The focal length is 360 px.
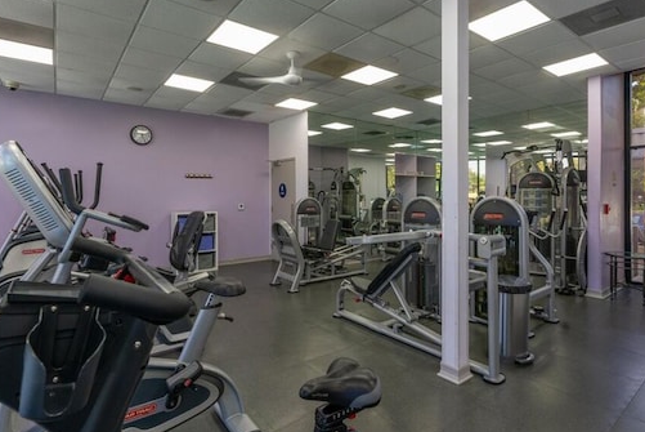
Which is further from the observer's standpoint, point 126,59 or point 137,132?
point 137,132

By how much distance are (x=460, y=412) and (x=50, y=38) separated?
5.17 m

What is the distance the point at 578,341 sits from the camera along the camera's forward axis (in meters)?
3.50

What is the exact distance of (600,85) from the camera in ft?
16.3

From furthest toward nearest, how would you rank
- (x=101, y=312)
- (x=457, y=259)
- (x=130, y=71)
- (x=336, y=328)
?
(x=130, y=71)
(x=336, y=328)
(x=457, y=259)
(x=101, y=312)

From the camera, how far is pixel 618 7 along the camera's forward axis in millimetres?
3168

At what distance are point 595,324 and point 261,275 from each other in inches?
189

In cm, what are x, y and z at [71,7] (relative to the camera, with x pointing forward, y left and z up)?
(317, 224, 187)

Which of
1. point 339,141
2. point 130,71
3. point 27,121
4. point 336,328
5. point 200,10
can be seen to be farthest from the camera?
point 339,141

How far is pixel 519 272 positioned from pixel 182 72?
4.84 m

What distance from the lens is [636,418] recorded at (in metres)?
2.32

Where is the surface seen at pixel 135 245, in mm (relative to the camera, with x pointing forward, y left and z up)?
(6540, 3327, -513)

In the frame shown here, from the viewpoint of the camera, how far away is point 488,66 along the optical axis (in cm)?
466

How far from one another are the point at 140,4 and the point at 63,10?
0.74 meters

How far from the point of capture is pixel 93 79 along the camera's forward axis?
5.11m

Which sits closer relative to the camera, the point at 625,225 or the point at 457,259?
the point at 457,259

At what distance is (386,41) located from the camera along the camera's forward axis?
3.93 m

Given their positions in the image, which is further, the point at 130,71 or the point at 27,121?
the point at 27,121

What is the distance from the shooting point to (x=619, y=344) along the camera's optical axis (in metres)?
3.39

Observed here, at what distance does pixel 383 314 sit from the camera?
4.37 metres

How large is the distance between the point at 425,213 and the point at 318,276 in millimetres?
2452

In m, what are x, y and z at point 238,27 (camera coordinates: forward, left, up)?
(3.62, 0.86, 1.94)

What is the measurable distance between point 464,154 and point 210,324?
2.19 m
